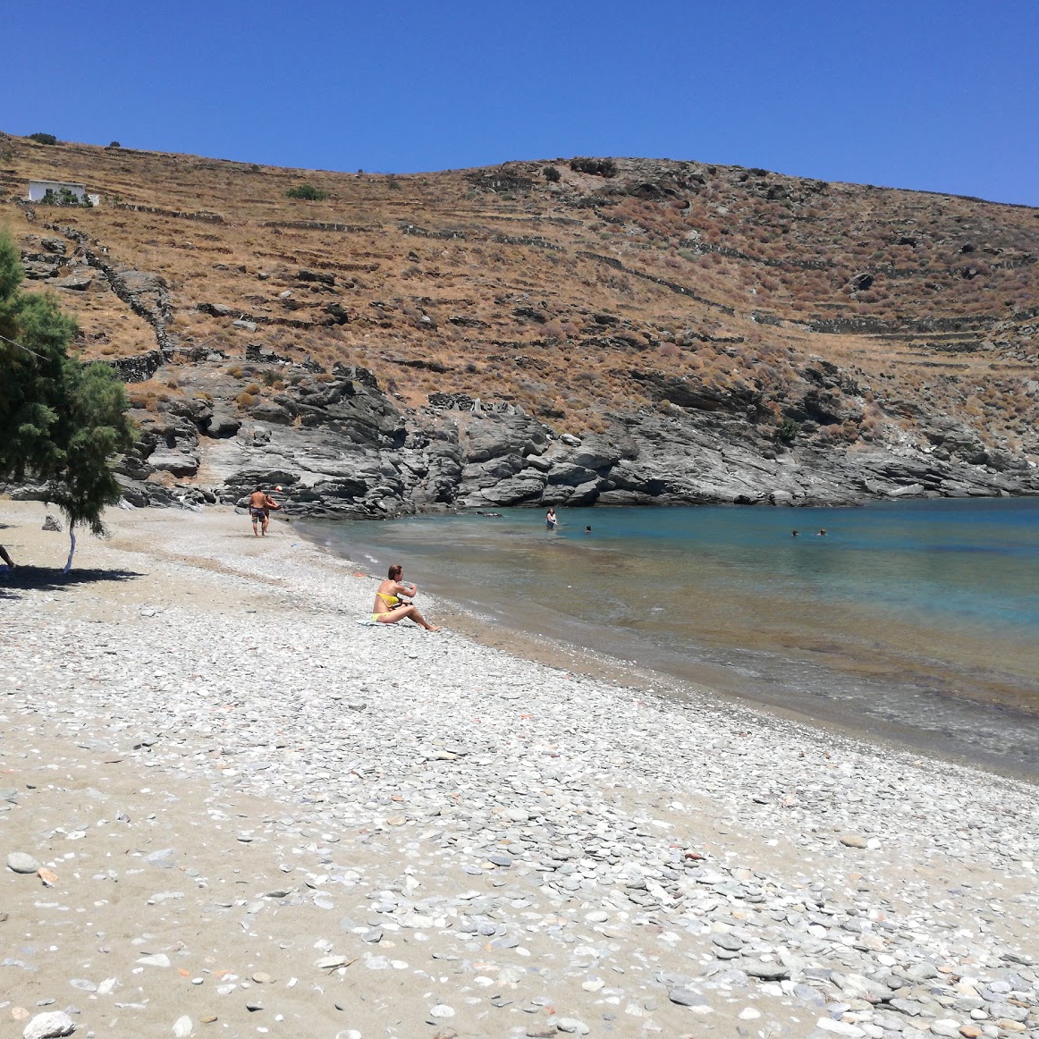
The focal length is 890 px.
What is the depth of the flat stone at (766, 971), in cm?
550.8
